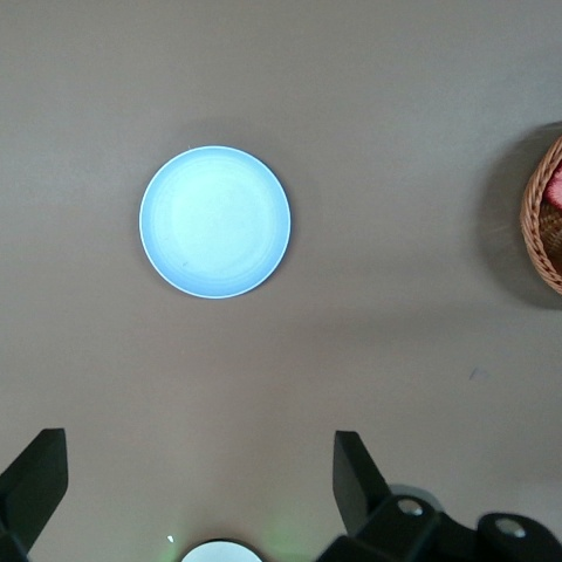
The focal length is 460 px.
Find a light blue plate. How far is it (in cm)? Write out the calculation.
Pixel: (217, 221)
Edge pixels: (160, 168), (268, 275)
Apparent size = sqrt((268 - 160)^2 + (275 - 168)^2) = 152 px
True size: about 20.0 cm
Distance from the camera = focal length * true size / apparent size = 460 * 20.0 / 152 = 60.5 cm
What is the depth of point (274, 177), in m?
0.586
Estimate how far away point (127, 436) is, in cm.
67.6
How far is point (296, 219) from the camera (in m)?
0.613
